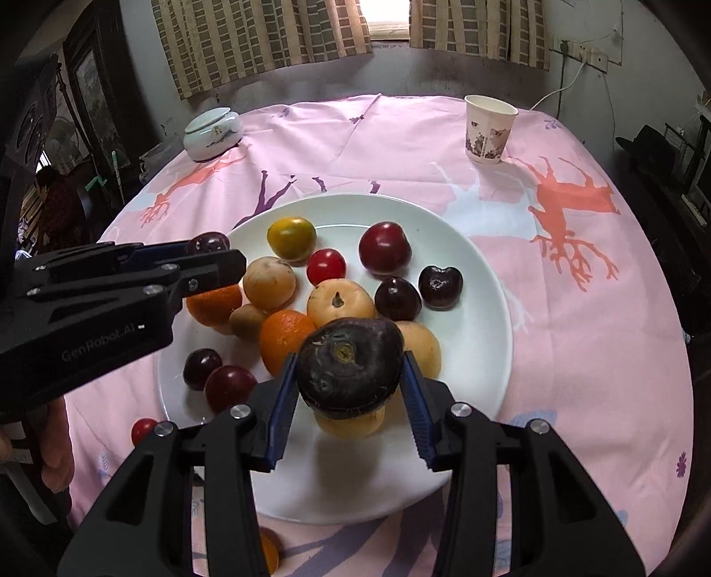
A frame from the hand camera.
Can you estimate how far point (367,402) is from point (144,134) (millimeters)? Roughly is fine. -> 1835
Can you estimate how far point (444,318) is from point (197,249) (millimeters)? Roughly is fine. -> 165
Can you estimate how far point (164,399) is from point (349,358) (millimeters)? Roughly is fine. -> 145
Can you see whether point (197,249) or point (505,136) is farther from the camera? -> point (505,136)
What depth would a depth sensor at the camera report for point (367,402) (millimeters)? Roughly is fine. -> 98
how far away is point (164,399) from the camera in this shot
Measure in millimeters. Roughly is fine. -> 146
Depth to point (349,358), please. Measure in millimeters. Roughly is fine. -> 103
